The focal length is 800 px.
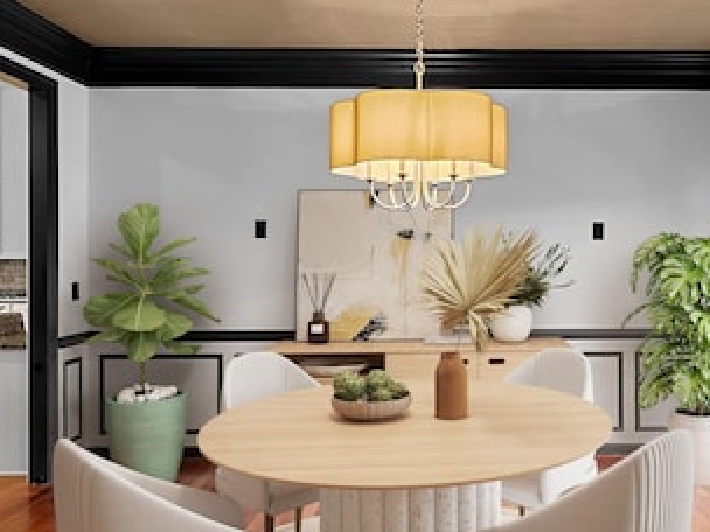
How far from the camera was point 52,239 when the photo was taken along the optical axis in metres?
4.77

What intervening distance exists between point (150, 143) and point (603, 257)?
2.89m

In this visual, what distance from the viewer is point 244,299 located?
516 cm

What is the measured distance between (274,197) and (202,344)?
102cm

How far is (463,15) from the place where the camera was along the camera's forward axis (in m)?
4.08

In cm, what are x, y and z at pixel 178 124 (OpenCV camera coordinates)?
(-105, -87, 517)

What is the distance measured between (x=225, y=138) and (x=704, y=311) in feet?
9.97

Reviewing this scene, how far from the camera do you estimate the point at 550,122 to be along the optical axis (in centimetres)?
491

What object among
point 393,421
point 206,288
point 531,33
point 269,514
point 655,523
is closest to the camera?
point 655,523

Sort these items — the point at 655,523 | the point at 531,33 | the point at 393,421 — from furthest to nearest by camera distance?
the point at 531,33
the point at 393,421
the point at 655,523

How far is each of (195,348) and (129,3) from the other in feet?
6.33

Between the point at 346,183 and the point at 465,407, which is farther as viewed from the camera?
the point at 346,183

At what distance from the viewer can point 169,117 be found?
517 cm

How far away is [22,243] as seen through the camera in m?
6.71

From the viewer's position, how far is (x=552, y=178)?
16.1 feet

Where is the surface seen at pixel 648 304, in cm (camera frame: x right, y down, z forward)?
(171, 22, 447)

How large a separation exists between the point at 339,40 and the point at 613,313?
92.1 inches

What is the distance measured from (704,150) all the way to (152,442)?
3.69m

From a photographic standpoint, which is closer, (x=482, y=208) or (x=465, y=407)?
(x=465, y=407)

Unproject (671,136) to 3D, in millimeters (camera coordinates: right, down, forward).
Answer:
(1988, -816, 4815)

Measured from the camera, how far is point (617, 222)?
15.9 feet

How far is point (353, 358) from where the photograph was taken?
4729 millimetres

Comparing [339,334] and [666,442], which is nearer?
[666,442]
